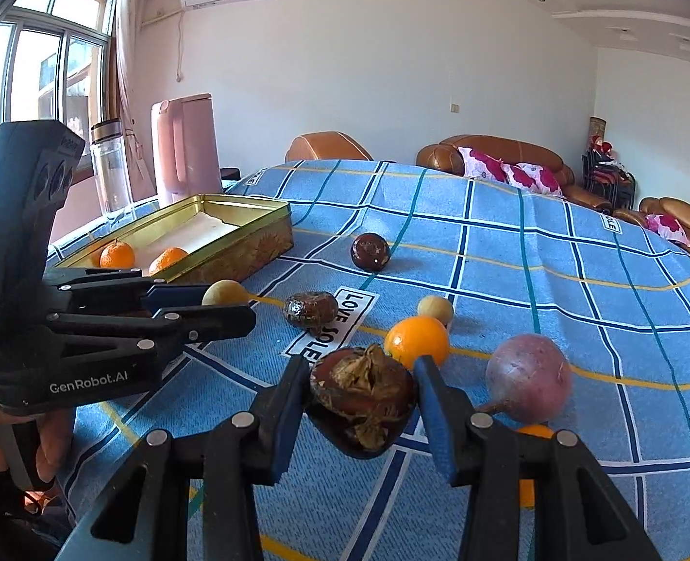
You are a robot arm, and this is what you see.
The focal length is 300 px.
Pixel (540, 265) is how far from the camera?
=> roughly 28.7 centimeters
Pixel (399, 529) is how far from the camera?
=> roughly 9.5 centimeters
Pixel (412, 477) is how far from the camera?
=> roughly 11.8 centimeters
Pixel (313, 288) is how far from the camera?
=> roughly 26.8 centimeters
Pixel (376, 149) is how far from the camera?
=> roughly 251.5 centimeters
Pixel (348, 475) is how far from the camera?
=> roughly 12.1 centimeters
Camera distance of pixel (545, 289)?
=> roughly 24.6 centimeters
